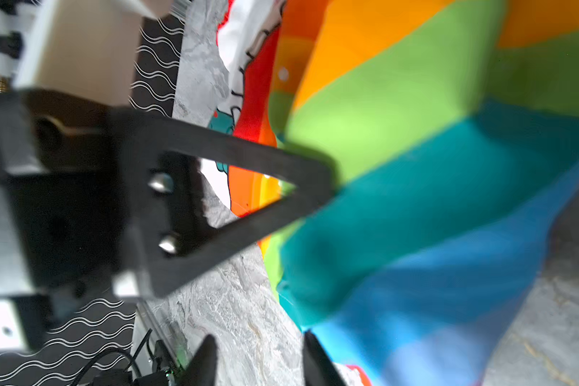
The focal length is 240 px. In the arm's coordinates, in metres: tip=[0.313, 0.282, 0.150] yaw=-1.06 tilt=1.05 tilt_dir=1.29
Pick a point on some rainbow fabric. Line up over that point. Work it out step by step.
Rainbow fabric: at (452, 101)
Where the gripper would land: (397, 304)
Error right in the picture ~ 0.067 m
Error up in the picture ~ 0.075 m
Picture right, in the arm's axes = (cos(yaw), sin(yaw)) = (cos(-1.06), sin(-1.06)) = (0.489, -0.872)
Picture up, in the arm's axes = (-sin(yaw), cos(yaw)) = (0.872, 0.489)
Move = error right * picture right + error up * picture up = 0.067 * (0.489, -0.872) + 0.075 * (0.872, 0.489) = (0.098, -0.022) m
Goal = tip + move = (0.313, 0.282) + (0.098, -0.022) = (0.411, 0.260) m
Length of the move = sqrt(0.098**2 + (-0.022)**2) = 0.100 m
Already lined up (within 0.02 m)? 0.100 >= 0.02, so no
